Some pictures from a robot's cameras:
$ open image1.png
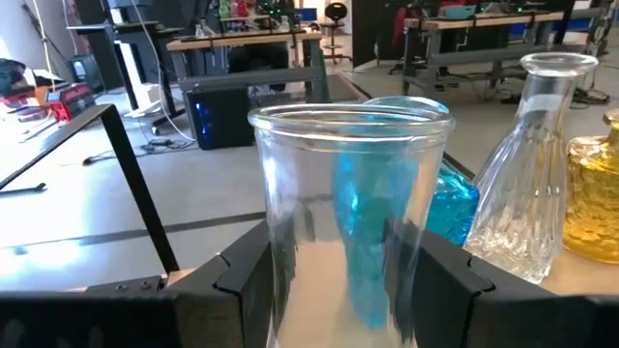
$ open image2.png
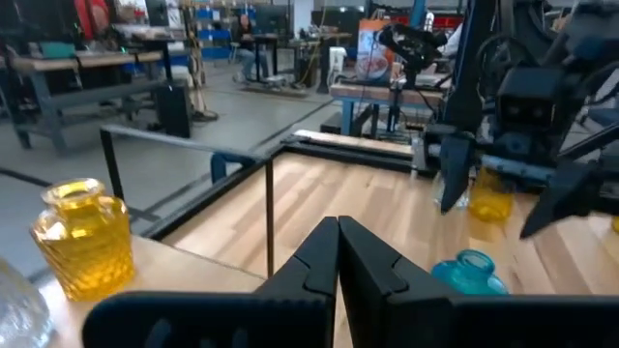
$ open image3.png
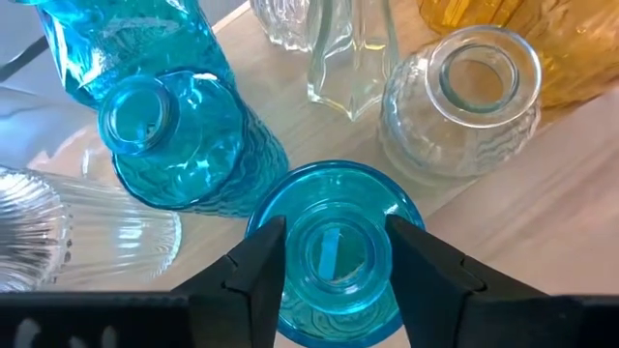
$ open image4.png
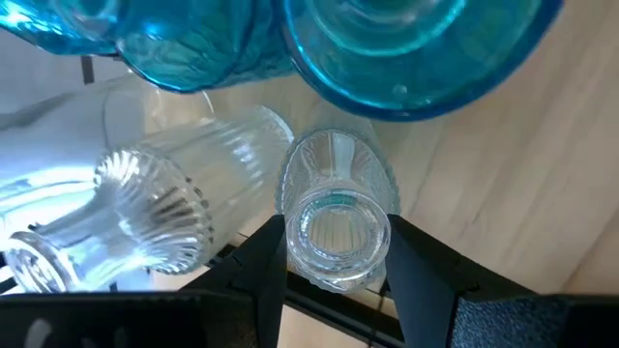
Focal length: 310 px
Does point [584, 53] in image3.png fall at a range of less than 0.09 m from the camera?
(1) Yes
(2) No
2
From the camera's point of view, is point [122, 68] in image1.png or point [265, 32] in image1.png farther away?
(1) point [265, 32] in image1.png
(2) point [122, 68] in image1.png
2
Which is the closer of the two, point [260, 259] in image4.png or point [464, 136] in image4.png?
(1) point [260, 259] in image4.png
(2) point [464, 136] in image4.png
1
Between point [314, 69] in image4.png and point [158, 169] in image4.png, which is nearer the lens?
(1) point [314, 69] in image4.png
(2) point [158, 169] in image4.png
1
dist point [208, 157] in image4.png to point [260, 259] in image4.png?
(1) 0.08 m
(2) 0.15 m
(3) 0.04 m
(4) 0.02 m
1
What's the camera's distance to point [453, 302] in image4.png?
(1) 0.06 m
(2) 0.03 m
1
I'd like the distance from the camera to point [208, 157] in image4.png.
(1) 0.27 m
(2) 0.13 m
2
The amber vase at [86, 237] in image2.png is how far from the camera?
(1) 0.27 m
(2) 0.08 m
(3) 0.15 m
1
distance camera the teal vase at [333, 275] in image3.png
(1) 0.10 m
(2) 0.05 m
1
